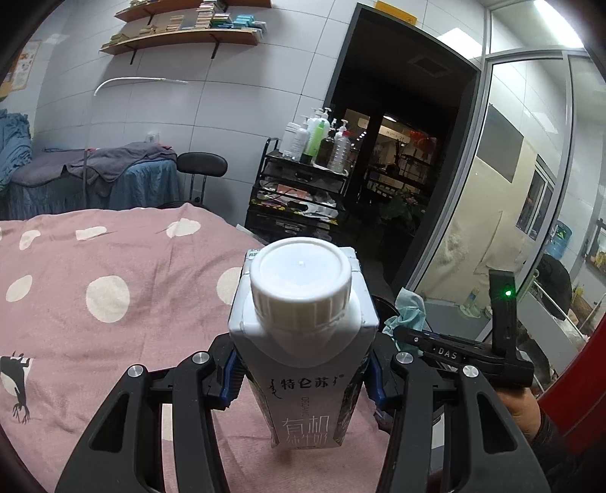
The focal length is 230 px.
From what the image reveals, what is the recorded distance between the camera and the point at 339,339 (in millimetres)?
71

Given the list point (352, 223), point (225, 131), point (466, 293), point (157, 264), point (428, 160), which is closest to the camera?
point (157, 264)

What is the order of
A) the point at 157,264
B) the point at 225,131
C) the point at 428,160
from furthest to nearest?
the point at 428,160, the point at 225,131, the point at 157,264

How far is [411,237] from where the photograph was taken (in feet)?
6.197

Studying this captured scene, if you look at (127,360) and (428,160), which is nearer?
(127,360)

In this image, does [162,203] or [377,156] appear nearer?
[162,203]

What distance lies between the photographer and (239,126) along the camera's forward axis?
3.837ft

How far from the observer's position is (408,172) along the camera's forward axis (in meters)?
3.993

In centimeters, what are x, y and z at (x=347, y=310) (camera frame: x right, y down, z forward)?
(1.4, 1.8, 7.3)

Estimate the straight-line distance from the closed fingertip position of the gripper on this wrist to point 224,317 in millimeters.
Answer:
164

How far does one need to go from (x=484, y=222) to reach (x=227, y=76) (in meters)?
2.078

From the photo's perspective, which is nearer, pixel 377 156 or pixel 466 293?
pixel 466 293

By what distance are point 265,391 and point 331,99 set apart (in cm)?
140.7

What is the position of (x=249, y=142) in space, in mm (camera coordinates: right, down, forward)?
(-317, -650, 1217)

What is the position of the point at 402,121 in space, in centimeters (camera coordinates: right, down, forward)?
(183.0, -246.7, 352.3)

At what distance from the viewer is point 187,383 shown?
60 millimetres

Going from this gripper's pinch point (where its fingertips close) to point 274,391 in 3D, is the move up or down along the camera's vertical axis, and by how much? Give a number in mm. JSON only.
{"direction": "down", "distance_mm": 21}

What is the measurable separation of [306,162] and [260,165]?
180mm

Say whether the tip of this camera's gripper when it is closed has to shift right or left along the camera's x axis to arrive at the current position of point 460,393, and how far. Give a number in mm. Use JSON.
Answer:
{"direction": "right", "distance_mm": 53}

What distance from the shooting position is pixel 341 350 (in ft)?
0.240

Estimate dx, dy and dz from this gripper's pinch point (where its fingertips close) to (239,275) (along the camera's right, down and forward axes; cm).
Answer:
(-8.9, -0.6, 18.2)

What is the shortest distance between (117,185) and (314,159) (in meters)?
0.831

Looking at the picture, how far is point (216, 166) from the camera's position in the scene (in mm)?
1164

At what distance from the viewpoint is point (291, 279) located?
0.067m

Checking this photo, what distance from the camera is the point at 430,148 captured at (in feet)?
12.653

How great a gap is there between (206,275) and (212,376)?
24.8 centimetres

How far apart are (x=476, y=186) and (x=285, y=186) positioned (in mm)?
1431
